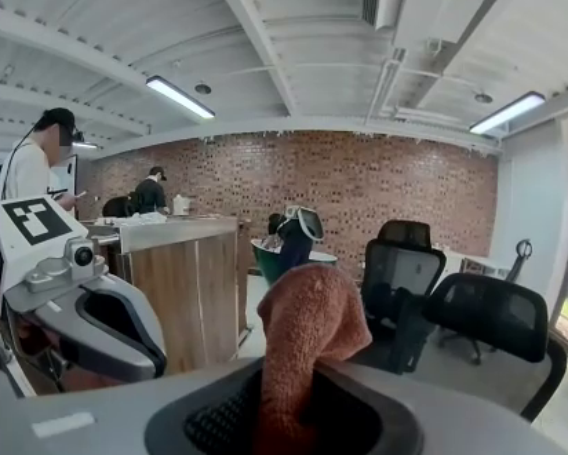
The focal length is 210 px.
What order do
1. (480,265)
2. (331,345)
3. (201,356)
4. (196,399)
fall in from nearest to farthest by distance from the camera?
1. (196,399)
2. (331,345)
3. (201,356)
4. (480,265)

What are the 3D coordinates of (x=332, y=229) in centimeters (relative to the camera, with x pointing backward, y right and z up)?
(-323.1, 77.3, -2.6)

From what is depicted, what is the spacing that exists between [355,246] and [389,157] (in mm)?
1490

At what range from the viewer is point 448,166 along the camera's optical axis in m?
2.775

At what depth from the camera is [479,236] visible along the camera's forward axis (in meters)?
2.683

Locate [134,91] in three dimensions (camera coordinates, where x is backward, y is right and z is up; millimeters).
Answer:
(-2416, -2143, 2020)

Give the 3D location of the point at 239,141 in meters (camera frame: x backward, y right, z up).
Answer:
(-3.455, -0.765, 1.487)

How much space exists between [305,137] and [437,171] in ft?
7.137

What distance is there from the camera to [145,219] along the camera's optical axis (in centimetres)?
71.7

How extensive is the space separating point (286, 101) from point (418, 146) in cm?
213.1

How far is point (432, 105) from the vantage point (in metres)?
2.384

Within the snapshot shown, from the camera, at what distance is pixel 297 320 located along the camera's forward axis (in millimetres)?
89

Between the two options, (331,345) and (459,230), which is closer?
(331,345)

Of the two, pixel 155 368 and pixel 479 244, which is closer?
pixel 155 368

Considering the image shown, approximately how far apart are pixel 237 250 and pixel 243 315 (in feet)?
1.801

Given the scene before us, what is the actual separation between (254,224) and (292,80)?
221.4 cm

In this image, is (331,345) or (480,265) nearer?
(331,345)

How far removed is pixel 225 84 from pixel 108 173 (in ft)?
12.421

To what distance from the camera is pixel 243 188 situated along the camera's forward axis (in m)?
3.475

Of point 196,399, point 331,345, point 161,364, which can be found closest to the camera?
point 196,399

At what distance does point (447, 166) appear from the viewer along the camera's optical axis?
278.1 centimetres

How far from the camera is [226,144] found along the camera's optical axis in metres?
3.502

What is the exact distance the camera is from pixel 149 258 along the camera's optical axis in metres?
0.614
